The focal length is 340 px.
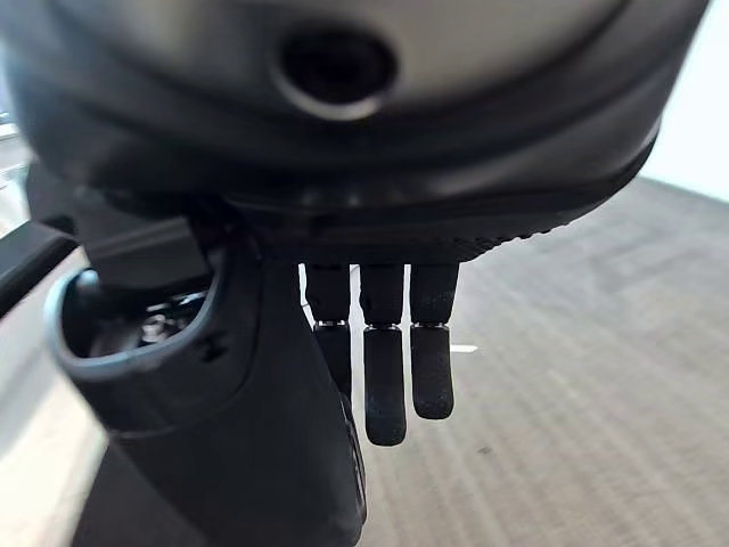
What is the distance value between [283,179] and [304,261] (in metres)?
0.02

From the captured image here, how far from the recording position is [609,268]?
2.373 feet

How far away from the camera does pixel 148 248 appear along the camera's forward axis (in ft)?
0.17

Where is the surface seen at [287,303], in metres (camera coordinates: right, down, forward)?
(-0.015, 0.004, 0.069)

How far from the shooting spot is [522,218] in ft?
0.21

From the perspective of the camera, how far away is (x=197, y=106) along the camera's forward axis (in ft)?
0.15

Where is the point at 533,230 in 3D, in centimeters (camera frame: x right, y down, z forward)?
(3.4, -1.1, 6.8)

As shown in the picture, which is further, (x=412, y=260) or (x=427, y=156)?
(x=412, y=260)

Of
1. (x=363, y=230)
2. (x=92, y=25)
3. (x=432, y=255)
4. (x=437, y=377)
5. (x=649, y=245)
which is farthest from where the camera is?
(x=649, y=245)

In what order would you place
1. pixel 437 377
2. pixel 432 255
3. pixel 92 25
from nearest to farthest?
pixel 92 25 → pixel 432 255 → pixel 437 377

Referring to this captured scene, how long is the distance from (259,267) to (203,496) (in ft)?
0.14

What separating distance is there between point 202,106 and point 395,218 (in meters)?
0.03

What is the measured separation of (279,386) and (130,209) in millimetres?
39

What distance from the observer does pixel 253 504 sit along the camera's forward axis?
0.221 feet

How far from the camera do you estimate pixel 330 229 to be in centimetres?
6.1

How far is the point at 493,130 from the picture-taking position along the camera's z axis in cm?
5.1

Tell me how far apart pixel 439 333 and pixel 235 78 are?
0.414ft

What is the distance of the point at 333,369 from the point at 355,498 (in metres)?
0.05

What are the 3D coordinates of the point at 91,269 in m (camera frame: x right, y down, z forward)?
(-0.044, -0.003, 0.055)

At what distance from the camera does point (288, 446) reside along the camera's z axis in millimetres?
69

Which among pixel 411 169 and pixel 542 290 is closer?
pixel 411 169

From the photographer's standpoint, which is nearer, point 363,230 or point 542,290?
point 363,230

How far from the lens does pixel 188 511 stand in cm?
6.2
